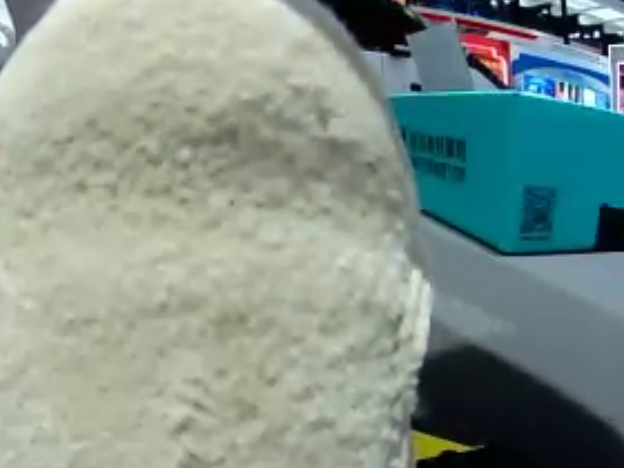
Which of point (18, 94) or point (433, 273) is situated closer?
point (18, 94)

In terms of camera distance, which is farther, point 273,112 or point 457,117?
point 457,117

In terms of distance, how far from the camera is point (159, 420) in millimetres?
46

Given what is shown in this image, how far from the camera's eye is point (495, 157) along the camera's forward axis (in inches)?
15.99

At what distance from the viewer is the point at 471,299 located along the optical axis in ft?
0.984

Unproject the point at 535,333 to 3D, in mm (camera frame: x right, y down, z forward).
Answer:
(135, 55, 253)

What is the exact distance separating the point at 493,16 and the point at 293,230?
6813 millimetres

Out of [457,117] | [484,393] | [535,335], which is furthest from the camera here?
[457,117]

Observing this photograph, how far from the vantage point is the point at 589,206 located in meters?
0.411

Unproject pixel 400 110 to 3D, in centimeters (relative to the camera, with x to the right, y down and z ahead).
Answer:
(12.2, -16.3, 61.2)

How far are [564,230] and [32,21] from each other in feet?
8.814

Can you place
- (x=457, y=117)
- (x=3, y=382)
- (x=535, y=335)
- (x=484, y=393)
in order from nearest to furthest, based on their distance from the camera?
1. (x=3, y=382)
2. (x=484, y=393)
3. (x=535, y=335)
4. (x=457, y=117)

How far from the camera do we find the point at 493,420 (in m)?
0.174

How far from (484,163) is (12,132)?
0.431 metres

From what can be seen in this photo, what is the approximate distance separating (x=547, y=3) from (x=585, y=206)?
276.77 inches

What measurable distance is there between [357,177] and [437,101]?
0.487 metres

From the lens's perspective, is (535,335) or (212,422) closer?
(212,422)

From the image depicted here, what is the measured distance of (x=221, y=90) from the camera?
0.166 ft

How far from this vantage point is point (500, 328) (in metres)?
0.258

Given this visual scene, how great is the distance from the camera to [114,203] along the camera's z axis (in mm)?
48

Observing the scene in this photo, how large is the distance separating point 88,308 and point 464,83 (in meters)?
0.856

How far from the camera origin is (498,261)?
0.381 meters

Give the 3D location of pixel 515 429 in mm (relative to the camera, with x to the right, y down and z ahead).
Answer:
(86, 74, 167)
